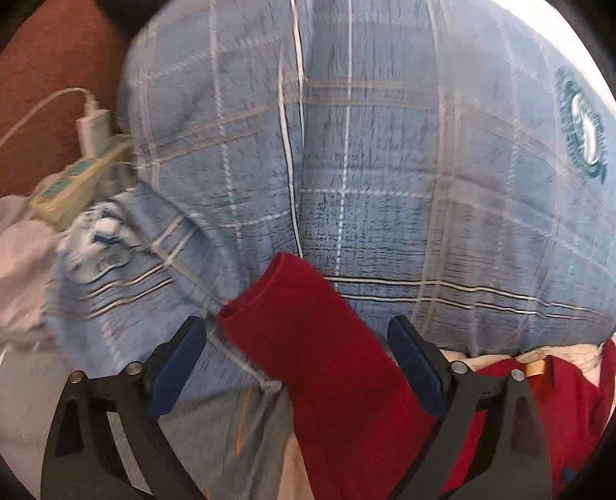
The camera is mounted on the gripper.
Give me the depth of the blue plaid pillow at pixel (385, 172).
=> 6.0 inches
Give me the depth of the spot at pixel (310, 126).
=> 6.1 inches
Give me the depth of the spot at pixel (215, 348).
=> 6.2 inches
